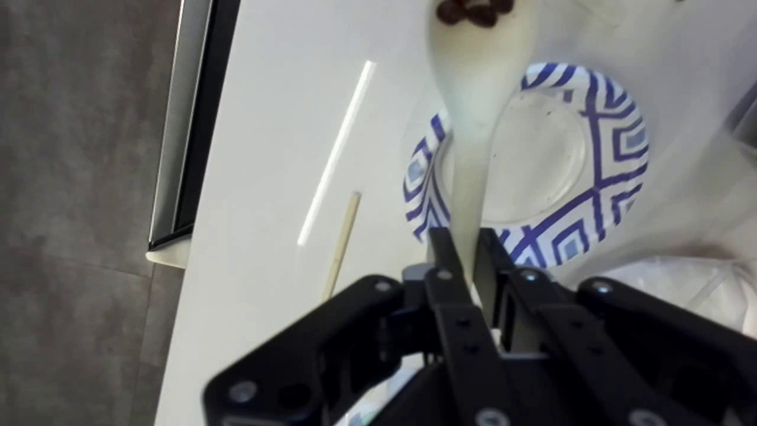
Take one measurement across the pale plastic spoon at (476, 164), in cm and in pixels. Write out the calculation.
Physical span ~ 9.4 cm
Opposite edges: (471, 283), (482, 27)
Apparent span = sqrt((482 - 471)**2 + (283 - 27)**2) = 256 px
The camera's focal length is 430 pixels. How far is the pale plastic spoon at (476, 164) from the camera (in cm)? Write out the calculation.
Depth = focal length * physical span / apparent span = 430 * 9.4 / 256 = 15.8 cm
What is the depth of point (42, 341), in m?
1.600
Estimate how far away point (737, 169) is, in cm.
31.6
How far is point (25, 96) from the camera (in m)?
1.112
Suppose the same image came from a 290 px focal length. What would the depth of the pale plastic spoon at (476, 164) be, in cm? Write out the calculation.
Depth = focal length * physical span / apparent span = 290 * 9.4 / 256 = 10.6 cm
